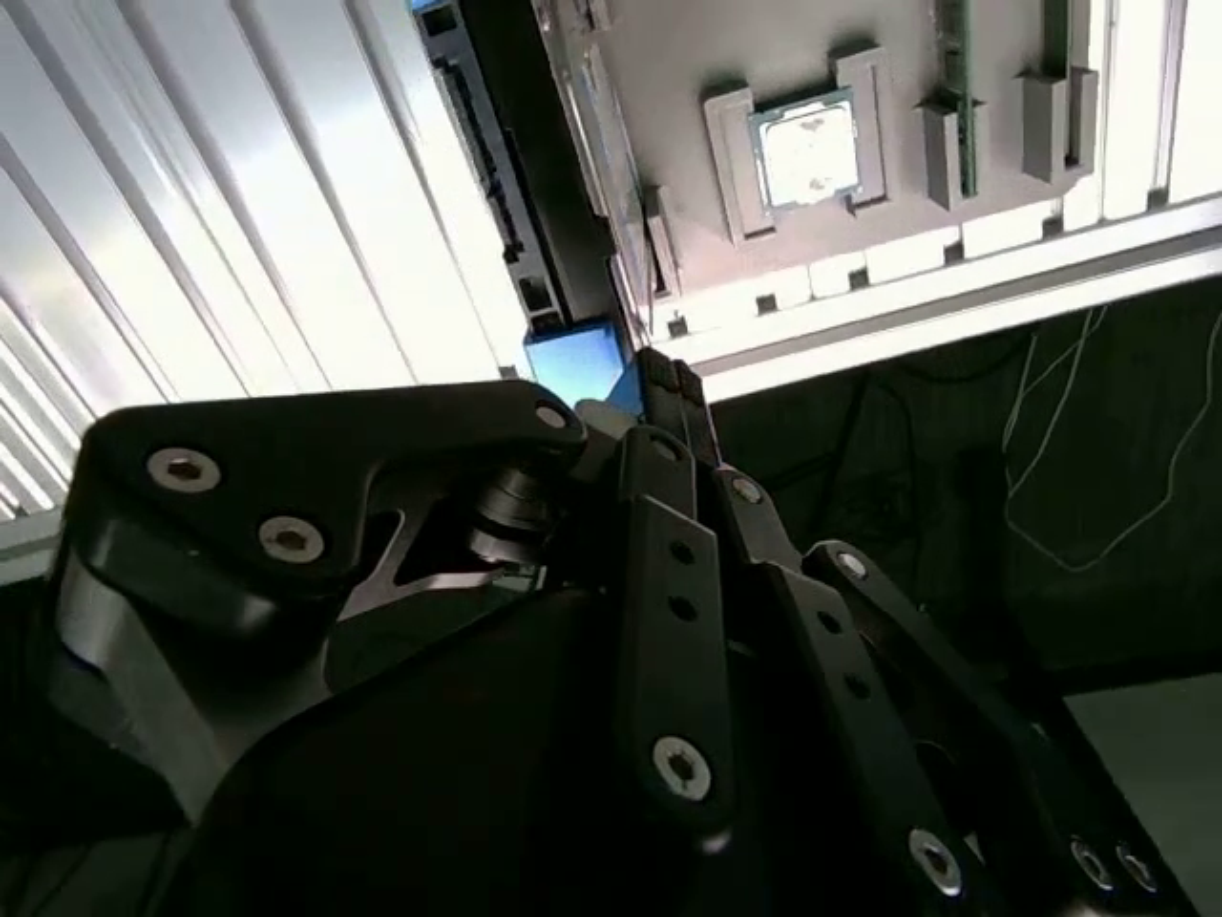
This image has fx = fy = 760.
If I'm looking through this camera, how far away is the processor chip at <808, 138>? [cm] About 27.3 cm.
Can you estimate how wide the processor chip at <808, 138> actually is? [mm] It measures about 36 mm.
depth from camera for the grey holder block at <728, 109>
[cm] I'd estimate 27.0 cm.
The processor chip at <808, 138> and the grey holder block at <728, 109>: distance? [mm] Around 31 mm, point to point.
